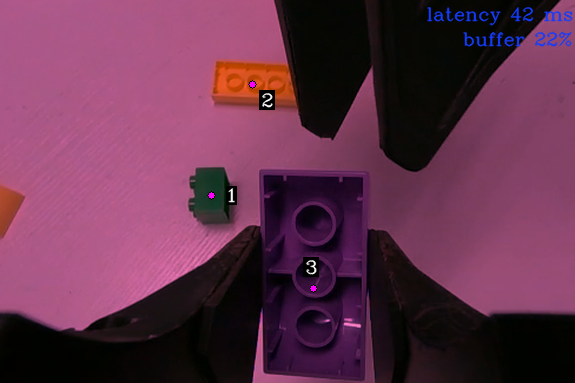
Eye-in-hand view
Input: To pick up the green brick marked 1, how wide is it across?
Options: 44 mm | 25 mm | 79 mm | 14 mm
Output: 25 mm
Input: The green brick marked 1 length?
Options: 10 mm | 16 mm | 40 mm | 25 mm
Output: 40 mm
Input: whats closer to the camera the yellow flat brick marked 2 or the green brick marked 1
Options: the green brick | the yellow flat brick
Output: the green brick
